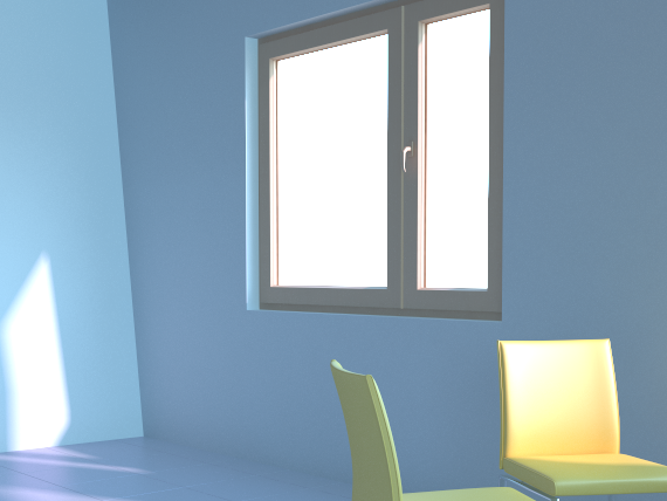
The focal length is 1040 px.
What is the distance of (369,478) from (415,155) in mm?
2151

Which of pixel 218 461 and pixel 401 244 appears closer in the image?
pixel 401 244

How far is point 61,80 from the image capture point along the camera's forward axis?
5.50m

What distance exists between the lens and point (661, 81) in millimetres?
3349

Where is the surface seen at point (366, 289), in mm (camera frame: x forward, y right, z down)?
(4350, 137, 165)

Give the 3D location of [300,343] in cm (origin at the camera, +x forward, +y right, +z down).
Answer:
(457, -15, 41)

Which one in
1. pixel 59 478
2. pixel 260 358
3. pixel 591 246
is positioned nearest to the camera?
pixel 591 246

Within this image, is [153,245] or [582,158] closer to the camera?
[582,158]

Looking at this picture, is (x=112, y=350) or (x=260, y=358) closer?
(x=260, y=358)

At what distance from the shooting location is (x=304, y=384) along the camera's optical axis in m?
4.55

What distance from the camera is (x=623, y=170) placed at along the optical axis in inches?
135

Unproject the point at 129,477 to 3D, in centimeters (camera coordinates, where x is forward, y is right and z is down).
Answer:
(443, -89, 99)

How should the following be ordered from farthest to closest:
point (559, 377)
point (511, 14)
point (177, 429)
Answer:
point (177, 429), point (511, 14), point (559, 377)

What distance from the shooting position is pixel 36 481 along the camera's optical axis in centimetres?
431

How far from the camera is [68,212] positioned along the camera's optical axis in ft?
17.7

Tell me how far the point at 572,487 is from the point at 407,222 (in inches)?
68.6

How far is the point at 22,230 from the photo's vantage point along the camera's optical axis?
521 centimetres

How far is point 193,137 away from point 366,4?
1.26 meters

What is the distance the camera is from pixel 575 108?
3573 millimetres

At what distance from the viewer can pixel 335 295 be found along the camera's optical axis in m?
4.49

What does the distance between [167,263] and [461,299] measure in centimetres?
191

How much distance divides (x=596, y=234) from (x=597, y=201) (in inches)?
4.2

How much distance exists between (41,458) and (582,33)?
3.08 meters
